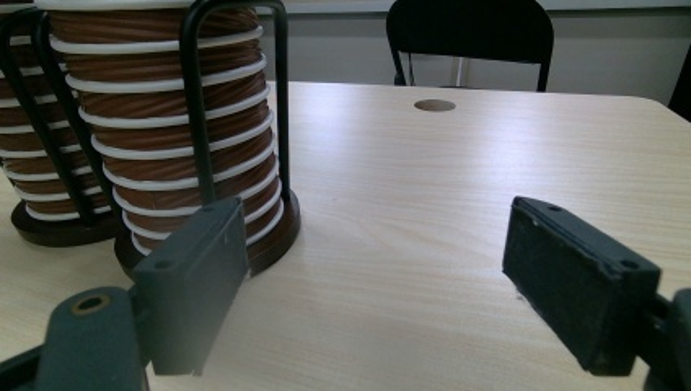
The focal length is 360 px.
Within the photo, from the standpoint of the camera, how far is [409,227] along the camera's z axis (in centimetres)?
22.3

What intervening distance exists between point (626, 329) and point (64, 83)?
22.2 cm

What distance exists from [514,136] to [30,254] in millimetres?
391

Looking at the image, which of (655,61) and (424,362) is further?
(655,61)

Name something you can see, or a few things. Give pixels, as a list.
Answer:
- black wire holder (237, 114)

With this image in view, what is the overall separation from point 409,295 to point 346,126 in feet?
0.803

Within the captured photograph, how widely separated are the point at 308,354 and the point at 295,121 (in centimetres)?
29.8

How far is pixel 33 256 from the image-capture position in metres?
0.212

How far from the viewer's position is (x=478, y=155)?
0.309 metres

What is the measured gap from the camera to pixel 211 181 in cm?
15.8

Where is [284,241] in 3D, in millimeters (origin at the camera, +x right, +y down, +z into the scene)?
(-35, 27, 203)

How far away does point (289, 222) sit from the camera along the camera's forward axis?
212 millimetres

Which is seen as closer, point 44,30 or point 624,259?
point 624,259

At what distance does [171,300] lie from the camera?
66 millimetres

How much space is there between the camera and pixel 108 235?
223 mm

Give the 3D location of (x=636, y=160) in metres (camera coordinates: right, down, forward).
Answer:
(0.242, -0.029, 0.292)

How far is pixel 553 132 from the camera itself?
34.8 centimetres

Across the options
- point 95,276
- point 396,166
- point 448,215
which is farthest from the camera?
point 396,166
